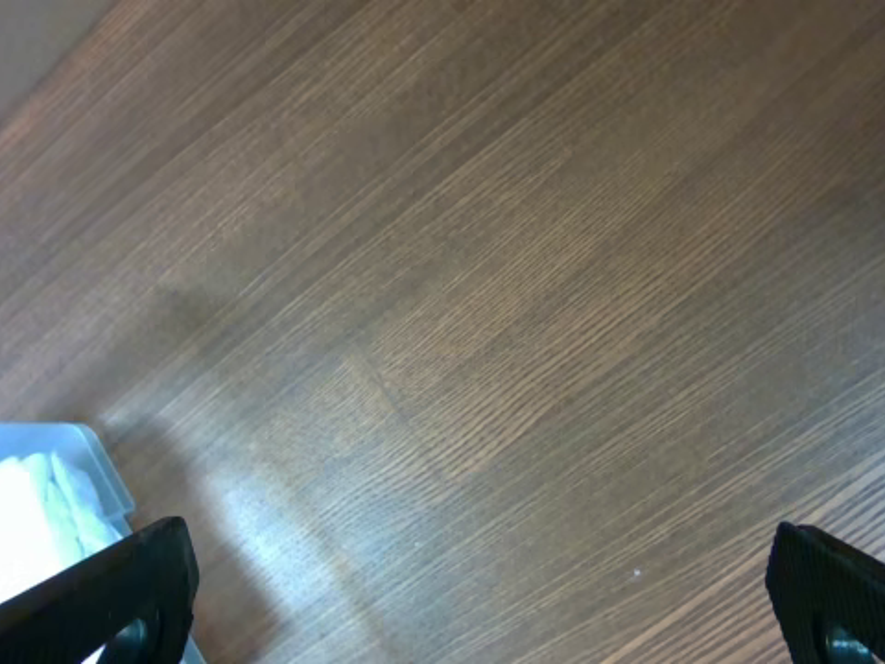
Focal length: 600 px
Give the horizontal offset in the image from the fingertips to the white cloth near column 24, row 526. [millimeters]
Left by 256 millimeters
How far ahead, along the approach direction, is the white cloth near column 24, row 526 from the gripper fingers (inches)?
6.8 inches
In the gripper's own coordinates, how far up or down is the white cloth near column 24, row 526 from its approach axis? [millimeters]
Down by 159 millimeters
